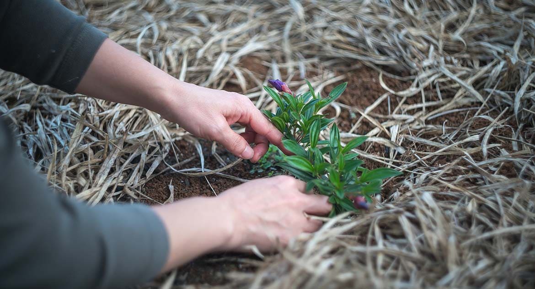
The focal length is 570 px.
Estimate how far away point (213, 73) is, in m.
1.097
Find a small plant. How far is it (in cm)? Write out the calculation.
Location: (323, 153)
Opposite edges: (270, 81), (366, 208)
Size in the image = sqrt((366 - 270)^2 + (208 - 81)^2) = 159 px
True size: about 22.0 cm
Depth = focal length * true size / size in the image = 570 * 22.0 / 159 = 78.9 cm
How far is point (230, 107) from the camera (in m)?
0.817
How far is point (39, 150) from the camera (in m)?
0.963
